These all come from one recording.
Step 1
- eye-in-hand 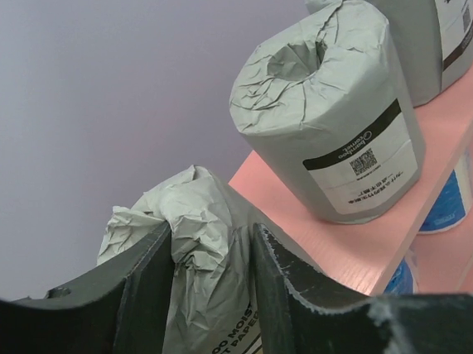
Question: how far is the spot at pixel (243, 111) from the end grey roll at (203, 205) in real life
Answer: 0.091 m

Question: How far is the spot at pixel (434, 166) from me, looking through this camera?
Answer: 0.226 m

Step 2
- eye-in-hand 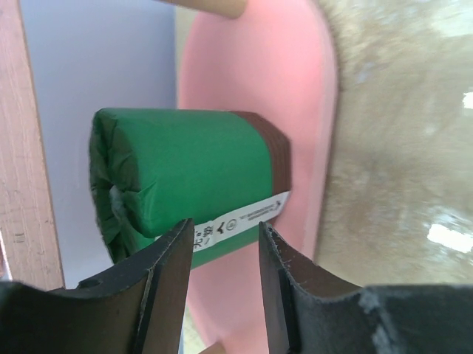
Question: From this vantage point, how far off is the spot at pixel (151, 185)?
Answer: 0.130 m

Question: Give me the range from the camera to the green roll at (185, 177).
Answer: 0.141 m

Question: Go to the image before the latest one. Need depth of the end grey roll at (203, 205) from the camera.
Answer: 0.119 m

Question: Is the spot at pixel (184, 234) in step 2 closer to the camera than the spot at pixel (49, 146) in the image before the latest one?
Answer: Yep

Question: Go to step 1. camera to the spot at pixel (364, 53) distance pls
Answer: 0.163 m

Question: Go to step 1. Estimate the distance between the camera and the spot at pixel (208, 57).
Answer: 0.395 m

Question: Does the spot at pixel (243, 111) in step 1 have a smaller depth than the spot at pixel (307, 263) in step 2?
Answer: Nope

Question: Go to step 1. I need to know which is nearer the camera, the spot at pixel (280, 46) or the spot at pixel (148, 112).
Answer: The spot at pixel (280, 46)

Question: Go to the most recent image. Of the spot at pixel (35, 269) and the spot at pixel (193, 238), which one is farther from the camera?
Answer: The spot at pixel (193, 238)

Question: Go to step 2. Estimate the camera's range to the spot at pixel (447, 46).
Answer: 0.152 m

